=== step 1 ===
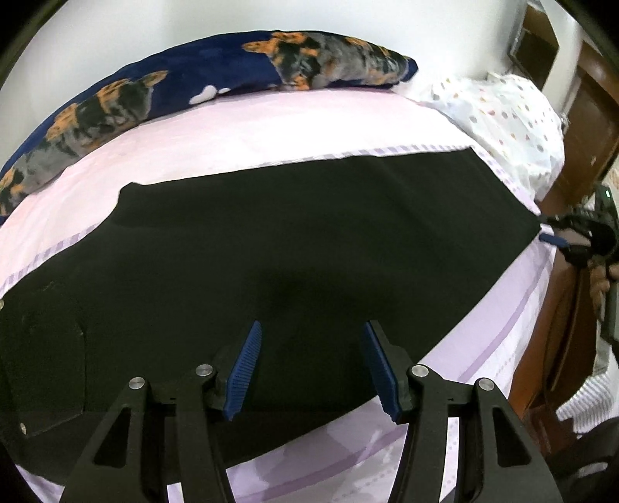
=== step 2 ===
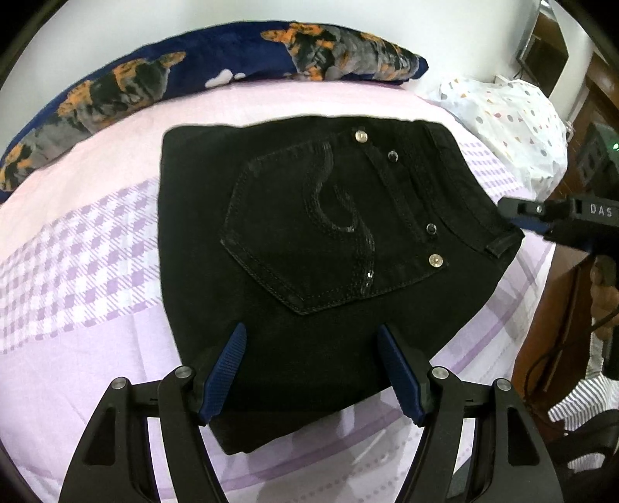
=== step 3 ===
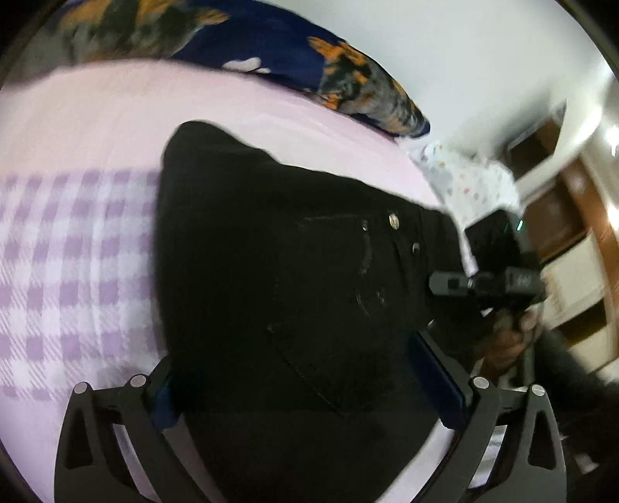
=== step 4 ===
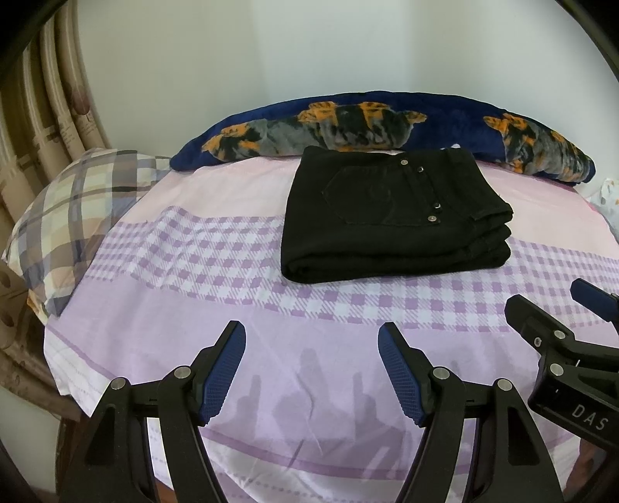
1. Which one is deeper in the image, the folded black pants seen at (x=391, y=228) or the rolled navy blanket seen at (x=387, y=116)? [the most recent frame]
The rolled navy blanket
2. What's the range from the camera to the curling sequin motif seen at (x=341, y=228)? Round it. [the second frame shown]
~15 centimetres
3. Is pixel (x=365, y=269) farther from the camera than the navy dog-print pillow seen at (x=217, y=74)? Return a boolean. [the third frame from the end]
False
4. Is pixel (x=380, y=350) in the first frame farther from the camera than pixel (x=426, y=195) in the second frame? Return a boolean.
False
